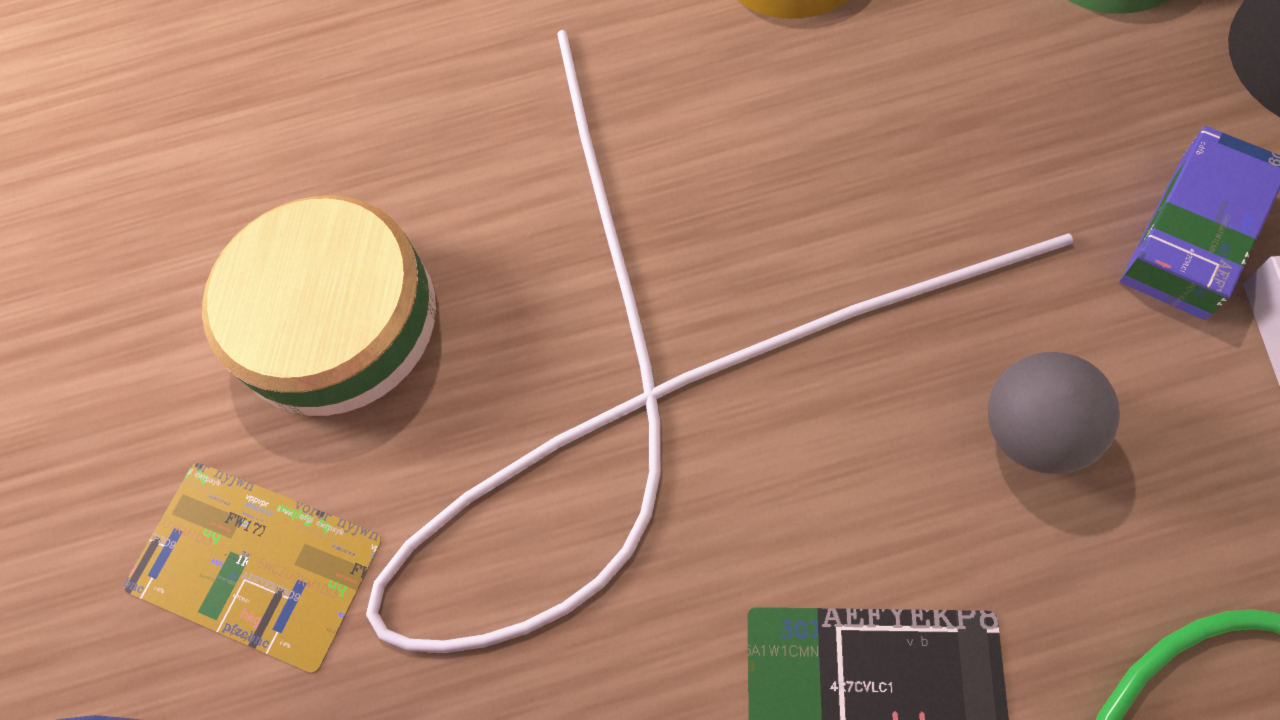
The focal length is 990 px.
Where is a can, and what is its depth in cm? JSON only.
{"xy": [320, 306], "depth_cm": 37.7}
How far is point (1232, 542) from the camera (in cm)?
34.7
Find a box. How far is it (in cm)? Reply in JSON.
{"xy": [1205, 224], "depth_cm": 37.1}
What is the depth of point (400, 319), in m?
0.374
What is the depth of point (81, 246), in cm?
44.0
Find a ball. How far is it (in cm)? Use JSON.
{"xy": [1053, 413], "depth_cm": 32.9}
